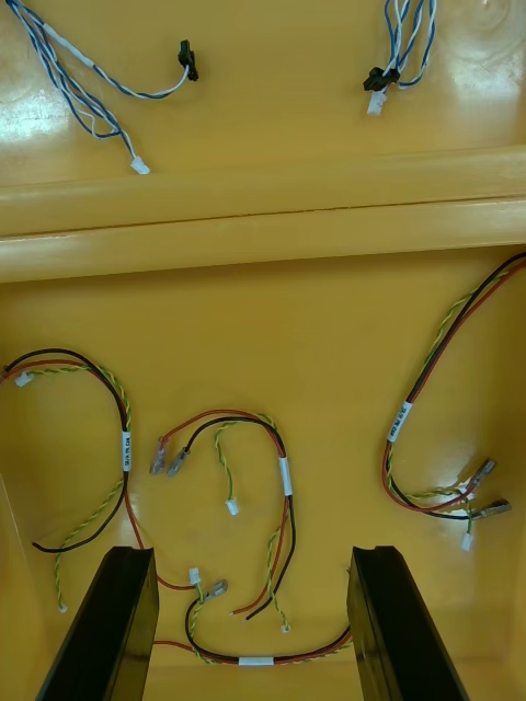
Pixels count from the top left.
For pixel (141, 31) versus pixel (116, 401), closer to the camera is pixel (141, 31).
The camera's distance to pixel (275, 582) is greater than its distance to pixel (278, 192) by 13.0 cm.
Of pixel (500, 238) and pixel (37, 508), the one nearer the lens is pixel (500, 238).
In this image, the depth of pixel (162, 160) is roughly 19.5 cm.
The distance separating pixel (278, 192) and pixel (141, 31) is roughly 10.8 cm.
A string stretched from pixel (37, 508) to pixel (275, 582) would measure 15.2 cm.
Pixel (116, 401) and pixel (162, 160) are 12.4 cm apart.
